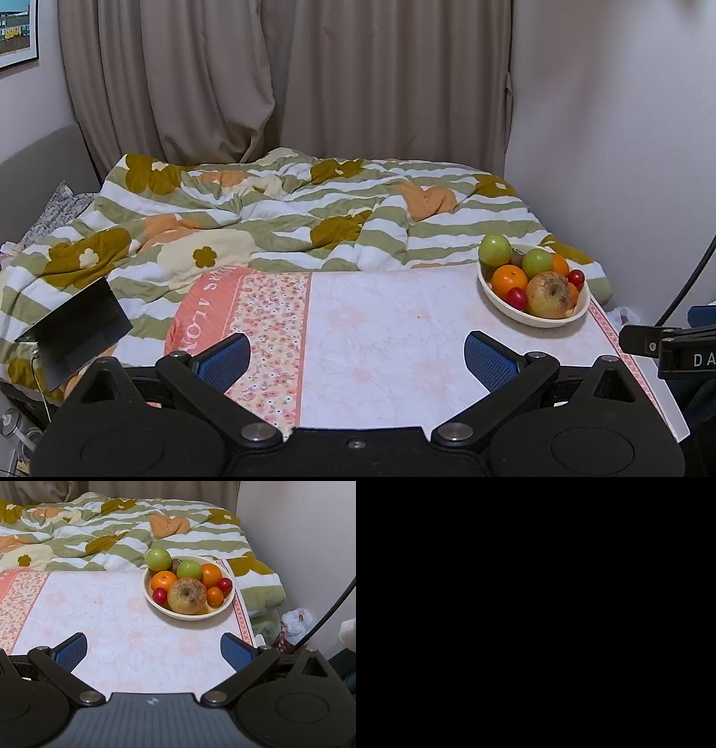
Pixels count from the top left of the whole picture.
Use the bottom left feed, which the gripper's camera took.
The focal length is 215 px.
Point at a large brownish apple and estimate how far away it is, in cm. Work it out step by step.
Position in the image: (187, 596)
Endpoints: (167, 597), (206, 595)
Apparent size = √((206 - 167)² + (597 - 595)²) = 39 px
True size ≈ 7.1 cm
Depth = focal length · true size / apparent size = 215 · 7.1 / 39 = 39.1 cm
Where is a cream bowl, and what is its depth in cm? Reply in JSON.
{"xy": [225, 604], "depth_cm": 39.7}
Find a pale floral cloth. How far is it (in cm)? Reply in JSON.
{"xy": [103, 617], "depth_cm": 42.2}
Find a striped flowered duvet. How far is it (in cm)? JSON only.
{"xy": [81, 534], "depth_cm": 100.1}
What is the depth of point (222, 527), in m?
1.06
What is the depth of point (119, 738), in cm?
4.0
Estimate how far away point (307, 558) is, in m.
0.69
